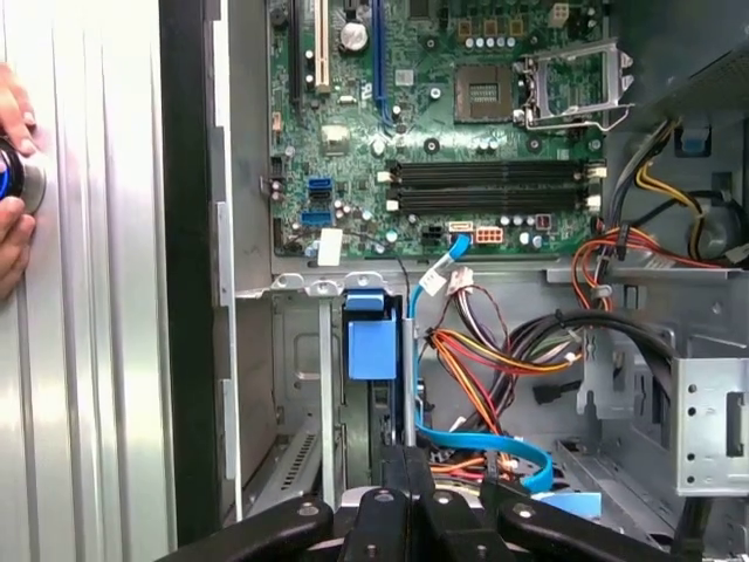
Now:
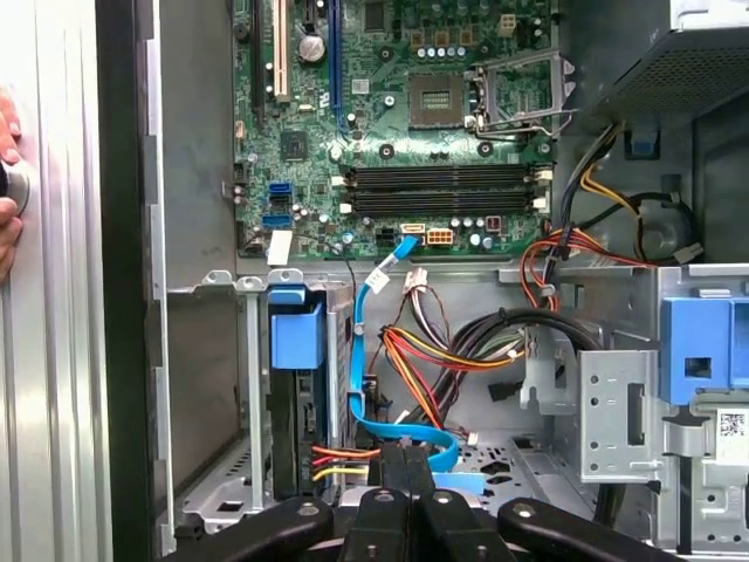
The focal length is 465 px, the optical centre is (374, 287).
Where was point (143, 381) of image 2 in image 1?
[211, 394]
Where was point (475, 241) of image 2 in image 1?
[525, 240]
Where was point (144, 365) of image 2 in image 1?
[212, 377]
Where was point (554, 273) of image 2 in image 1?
[607, 273]
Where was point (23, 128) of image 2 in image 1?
[37, 118]
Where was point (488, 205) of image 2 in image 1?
[538, 203]
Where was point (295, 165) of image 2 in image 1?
[335, 160]
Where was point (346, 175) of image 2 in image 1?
[392, 170]
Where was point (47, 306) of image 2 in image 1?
[66, 307]
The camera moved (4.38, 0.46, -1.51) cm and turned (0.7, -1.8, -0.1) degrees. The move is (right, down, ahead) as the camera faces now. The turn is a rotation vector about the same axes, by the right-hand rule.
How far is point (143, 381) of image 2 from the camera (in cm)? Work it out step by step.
In image 1: (211, 394)
Lens distortion: small
With the camera's turn undone = (211, 394) rotated by (-0.7, 1.8, 0.1) degrees = (227, 399)
Shift in x = 227 - 143 = 84 px
Pixels from centre = 227 - 374 = -147 px
Depth = (focal length * move right - pixels from centre * move ahead) / shift = (465 * 4.38 - (-147) * (-1.51)) / 84 = (2036.7 - 221.97) / 84 = 1814.73 / 84 = 21.6 cm
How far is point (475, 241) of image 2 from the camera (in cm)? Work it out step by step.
In image 1: (525, 240)
Lens distortion: small
With the camera's turn undone = (525, 240) rotated by (-0.7, 1.8, 0.1) degrees = (541, 246)
Shift in x = 541 - 475 = 66 px
Pixels from centre = 541 - 374 = 167 px
Depth = (focal length * move right - pixels from centre * move ahead) / shift = (465 * 4.38 - 167 * (-1.51)) / 66 = (2036.7 - (-252.17)) / 66 = 2288.87 / 66 = 34.7 cm
